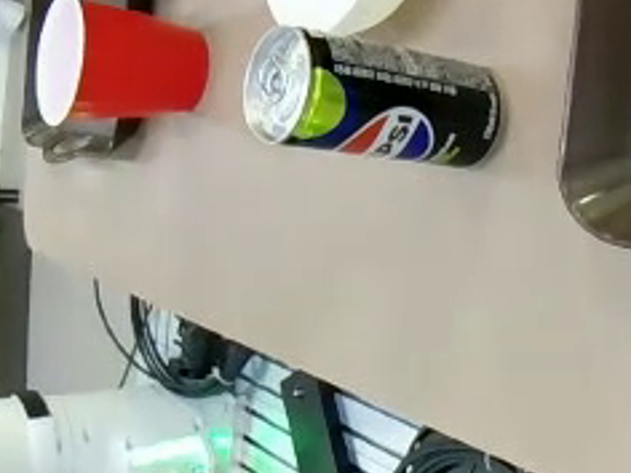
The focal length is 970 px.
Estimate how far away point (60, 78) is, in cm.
66.3
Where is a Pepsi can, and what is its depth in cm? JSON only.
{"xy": [322, 92], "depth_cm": 38.9}
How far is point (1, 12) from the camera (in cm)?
376.1
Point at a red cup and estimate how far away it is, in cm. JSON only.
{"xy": [108, 65], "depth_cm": 64.8}
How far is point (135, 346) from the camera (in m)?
1.101
